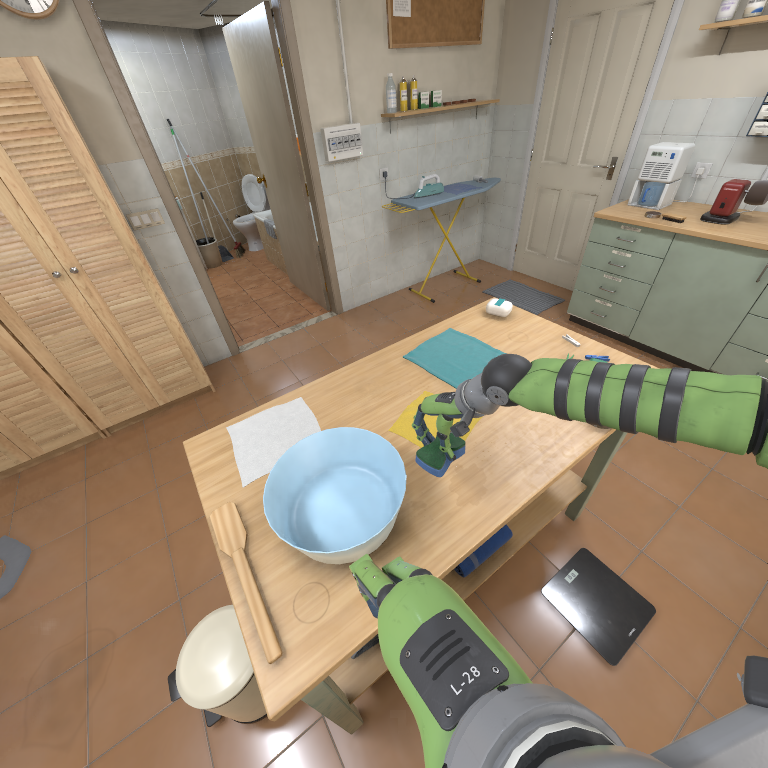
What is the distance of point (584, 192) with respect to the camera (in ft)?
9.244

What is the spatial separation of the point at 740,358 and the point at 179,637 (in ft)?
10.449

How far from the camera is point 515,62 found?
2.829 m

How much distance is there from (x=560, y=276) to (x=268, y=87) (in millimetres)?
2843

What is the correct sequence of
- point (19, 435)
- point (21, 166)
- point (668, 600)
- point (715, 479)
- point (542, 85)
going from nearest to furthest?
point (668, 600), point (21, 166), point (715, 479), point (19, 435), point (542, 85)

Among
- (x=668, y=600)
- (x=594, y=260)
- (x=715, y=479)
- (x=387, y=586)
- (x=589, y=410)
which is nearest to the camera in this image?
(x=387, y=586)

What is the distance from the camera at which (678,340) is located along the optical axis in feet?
7.324

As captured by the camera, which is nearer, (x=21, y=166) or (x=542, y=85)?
(x=21, y=166)

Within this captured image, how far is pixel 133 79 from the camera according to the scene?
3.458m

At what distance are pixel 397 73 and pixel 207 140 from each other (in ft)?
9.811

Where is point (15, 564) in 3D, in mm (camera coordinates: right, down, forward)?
(-1762, 863, 1649)

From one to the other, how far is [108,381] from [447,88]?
330.3cm

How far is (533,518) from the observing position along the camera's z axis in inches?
53.40

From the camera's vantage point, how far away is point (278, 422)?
1.036 meters

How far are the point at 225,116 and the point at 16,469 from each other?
458.1 centimetres

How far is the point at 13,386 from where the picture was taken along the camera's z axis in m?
1.841

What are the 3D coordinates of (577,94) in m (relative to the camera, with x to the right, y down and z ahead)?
(1.448, -2.167, 2.582)

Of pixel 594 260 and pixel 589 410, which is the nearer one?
pixel 589 410

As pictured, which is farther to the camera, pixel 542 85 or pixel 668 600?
pixel 542 85

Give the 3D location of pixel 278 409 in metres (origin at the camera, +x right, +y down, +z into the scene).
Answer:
(-0.330, 0.080, 1.077)

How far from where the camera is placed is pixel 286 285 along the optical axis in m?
3.880

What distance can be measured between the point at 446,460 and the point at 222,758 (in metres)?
1.310

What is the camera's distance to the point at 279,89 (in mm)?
2295
